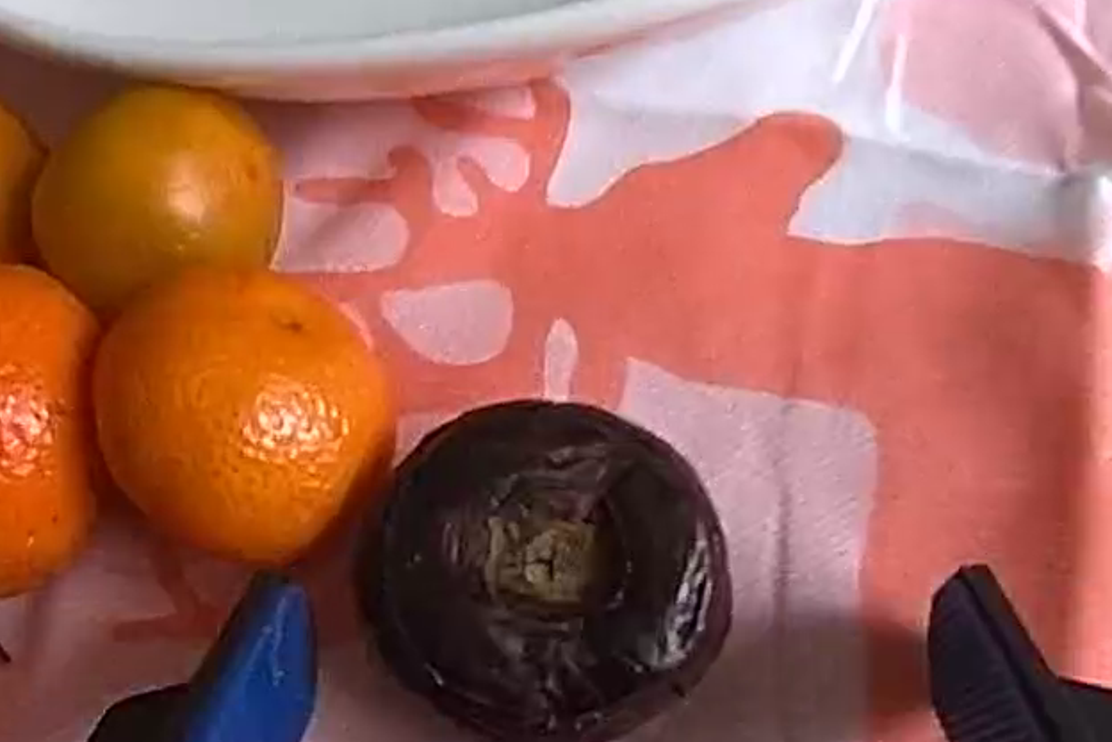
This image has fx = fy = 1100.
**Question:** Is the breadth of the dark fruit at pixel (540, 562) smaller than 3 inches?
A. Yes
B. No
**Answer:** A

